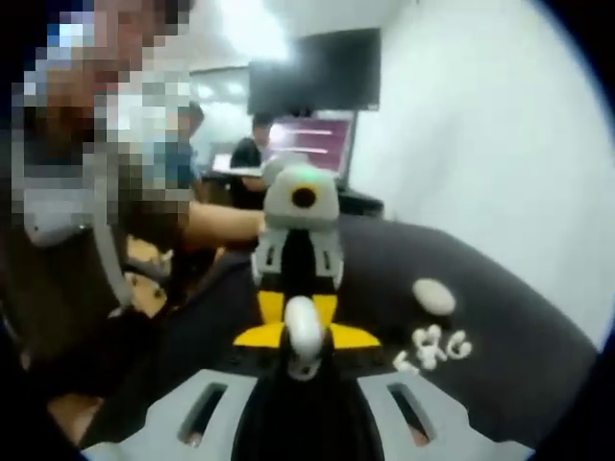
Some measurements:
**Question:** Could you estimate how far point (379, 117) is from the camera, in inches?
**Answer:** about 54.1in

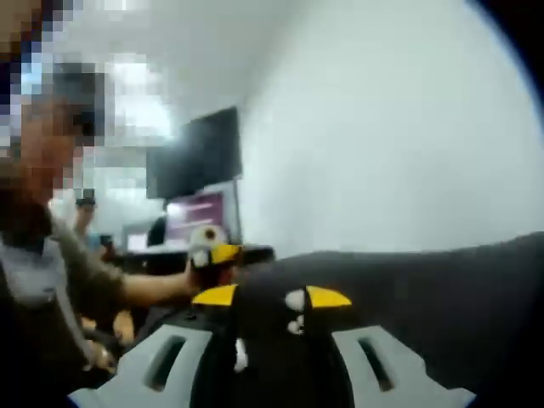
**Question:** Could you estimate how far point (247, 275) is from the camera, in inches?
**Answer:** about 21.7in

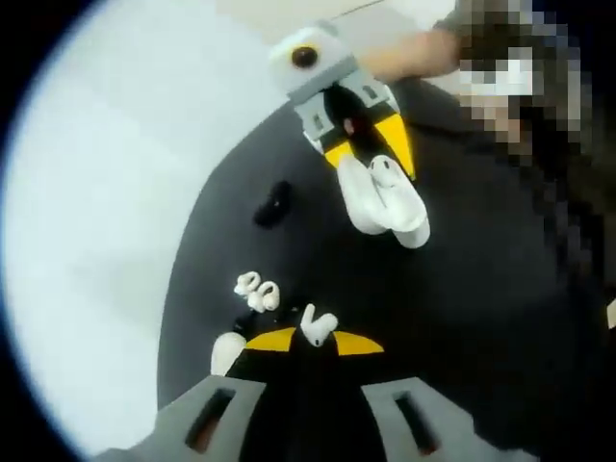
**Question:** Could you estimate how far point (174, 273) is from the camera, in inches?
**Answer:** about 17.2in

